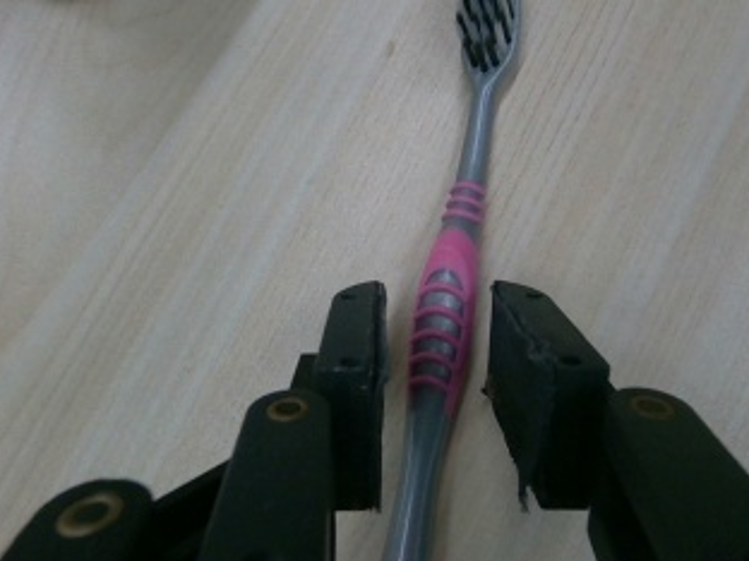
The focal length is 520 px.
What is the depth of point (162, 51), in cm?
13.3
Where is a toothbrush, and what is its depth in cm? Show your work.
Location: (428, 420)
Edges: (421, 283), (475, 291)
Apparent size = √((475 - 421)² + (291 - 283)²) = 55 px
Real size ≈ 1.0 cm
Depth = focal length × real size / apparent size = 520 × 1.0 / 55 = 9.5 cm
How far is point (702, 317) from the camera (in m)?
0.11
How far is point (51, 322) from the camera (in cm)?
12.8
